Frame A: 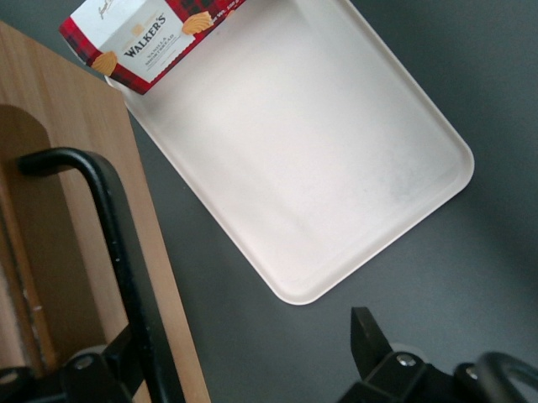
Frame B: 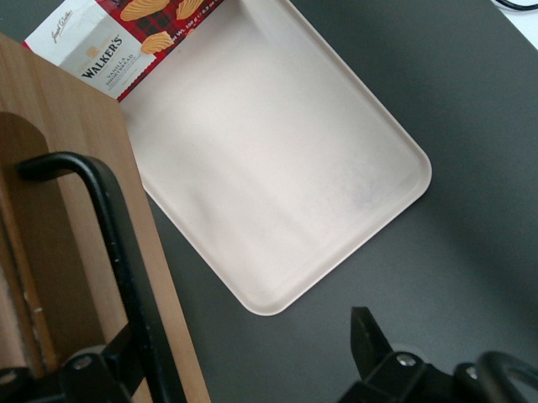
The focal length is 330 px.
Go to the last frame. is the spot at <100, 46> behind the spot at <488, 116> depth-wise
no
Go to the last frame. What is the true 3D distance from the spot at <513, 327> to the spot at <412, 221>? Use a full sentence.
The estimated distance from the spot at <412, 221> to the spot at <513, 327> is 6 in.
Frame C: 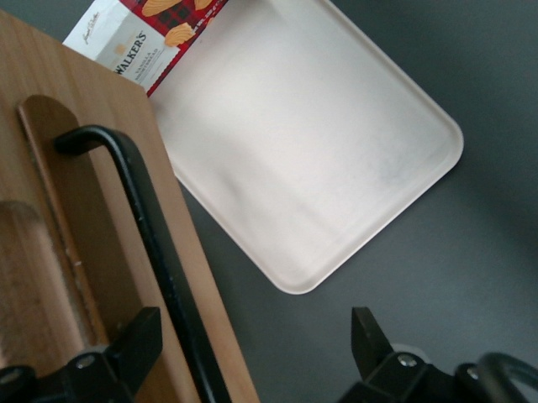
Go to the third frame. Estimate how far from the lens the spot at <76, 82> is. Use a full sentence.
Relative to the camera, the spot at <76, 82> sits at a depth of 7 in.
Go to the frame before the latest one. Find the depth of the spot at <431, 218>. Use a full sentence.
The spot at <431, 218> lies at roughly 14 in from the camera.
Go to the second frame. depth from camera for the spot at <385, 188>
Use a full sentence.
The z-distance from the camera to the spot at <385, 188> is 14 in.
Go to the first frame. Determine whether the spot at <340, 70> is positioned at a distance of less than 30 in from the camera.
yes
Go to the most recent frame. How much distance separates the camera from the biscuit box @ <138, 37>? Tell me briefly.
The scene depth at the biscuit box @ <138, 37> is 13 in.
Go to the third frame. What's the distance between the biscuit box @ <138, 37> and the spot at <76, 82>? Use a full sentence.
The segment joining the biscuit box @ <138, 37> and the spot at <76, 82> has a length of 8 in.
